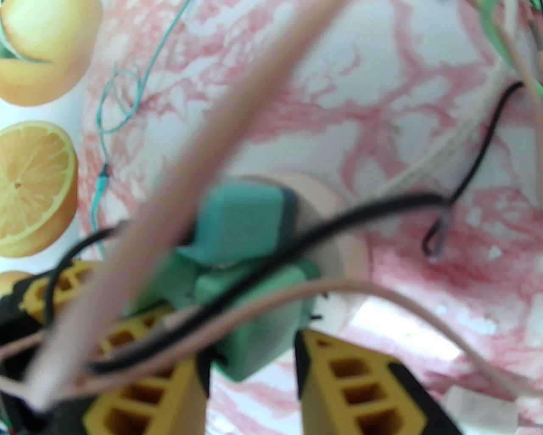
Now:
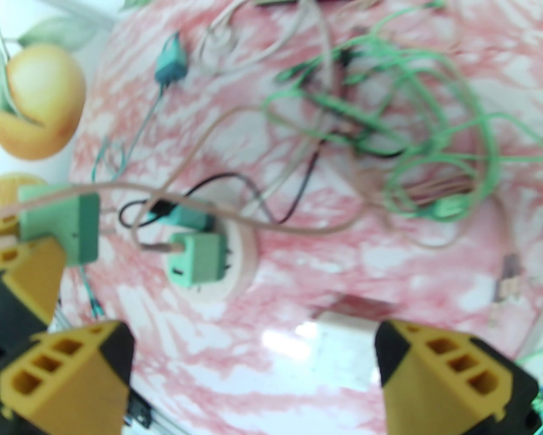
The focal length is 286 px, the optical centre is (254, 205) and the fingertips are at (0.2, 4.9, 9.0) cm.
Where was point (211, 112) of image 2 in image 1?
[280, 10]
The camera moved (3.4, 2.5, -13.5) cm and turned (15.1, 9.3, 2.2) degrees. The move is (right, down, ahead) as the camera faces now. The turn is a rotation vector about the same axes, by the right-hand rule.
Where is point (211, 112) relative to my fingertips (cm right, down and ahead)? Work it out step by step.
Match in image 1: (280, 10)
Lens distortion: too large to triangulate
Depth by eye ≈ 30.3 cm
Right of the camera ≈ -4.8 cm
Down from the camera ≈ -10.4 cm
Offset = (right, down, depth) − fingertips = (-4.8, -10.4, 30.3) − (0.2, 4.9, 9.0) = (-5.0, -15.3, 21.3) cm
Between the fingers? no
